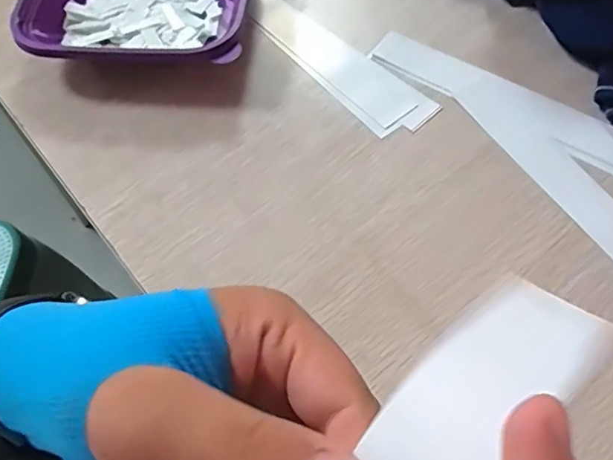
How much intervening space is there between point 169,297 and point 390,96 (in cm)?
29.9

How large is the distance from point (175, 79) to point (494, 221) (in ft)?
0.862

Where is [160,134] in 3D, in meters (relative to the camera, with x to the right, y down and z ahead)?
(-0.113, -0.074, 0.416)

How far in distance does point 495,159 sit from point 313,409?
0.293 metres

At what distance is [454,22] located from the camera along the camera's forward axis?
47.9 centimetres

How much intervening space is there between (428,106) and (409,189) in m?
0.078

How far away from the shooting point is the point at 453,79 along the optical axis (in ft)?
1.445

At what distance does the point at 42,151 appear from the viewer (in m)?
0.408

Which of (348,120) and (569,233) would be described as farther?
(348,120)

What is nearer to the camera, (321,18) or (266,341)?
(266,341)

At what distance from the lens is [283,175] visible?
0.396 metres

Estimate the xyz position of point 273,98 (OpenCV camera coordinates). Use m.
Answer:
(-0.027, -0.105, 0.435)

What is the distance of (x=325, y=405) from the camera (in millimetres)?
164

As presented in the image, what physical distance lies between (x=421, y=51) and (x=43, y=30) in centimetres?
31.1

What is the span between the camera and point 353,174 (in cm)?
39.6

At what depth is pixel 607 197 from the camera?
1.257 feet

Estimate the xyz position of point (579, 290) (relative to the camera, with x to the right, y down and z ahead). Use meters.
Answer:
(0.172, 0.039, 0.347)

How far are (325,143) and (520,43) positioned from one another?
0.632 feet

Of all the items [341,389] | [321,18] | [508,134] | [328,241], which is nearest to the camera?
[341,389]

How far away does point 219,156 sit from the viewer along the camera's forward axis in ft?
1.329

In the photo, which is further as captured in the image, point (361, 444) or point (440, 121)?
point (440, 121)

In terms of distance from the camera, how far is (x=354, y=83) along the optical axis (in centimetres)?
44.2

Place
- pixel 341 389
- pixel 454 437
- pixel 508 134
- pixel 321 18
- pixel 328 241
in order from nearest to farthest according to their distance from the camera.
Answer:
pixel 454 437 < pixel 341 389 < pixel 328 241 < pixel 508 134 < pixel 321 18
